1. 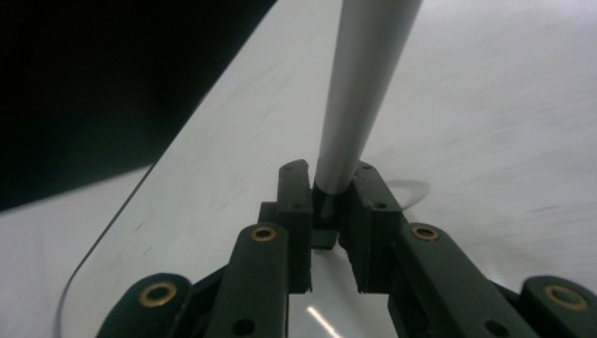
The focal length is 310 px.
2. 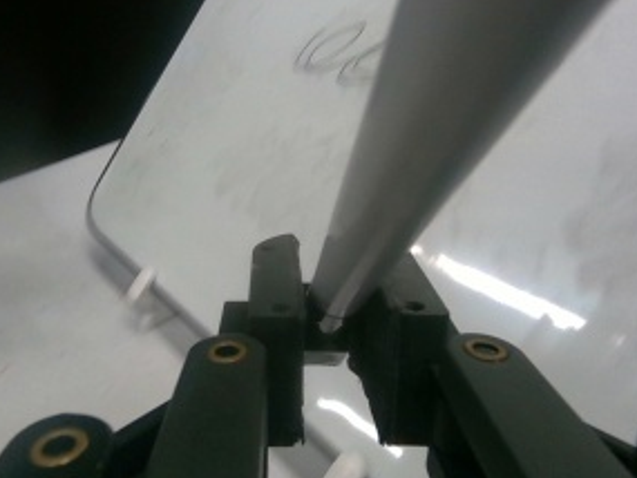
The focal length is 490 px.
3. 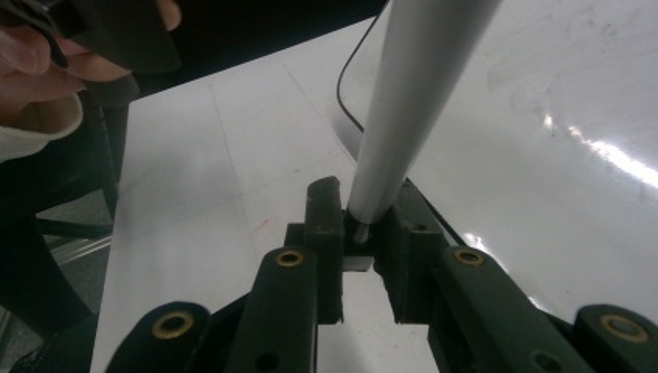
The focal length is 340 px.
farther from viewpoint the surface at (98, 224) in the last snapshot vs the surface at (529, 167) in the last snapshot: surface at (98, 224) in the last snapshot
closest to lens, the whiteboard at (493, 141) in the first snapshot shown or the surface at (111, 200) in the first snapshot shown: whiteboard at (493, 141) in the first snapshot shown
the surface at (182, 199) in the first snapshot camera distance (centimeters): 18.2
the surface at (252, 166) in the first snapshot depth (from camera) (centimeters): 16.3
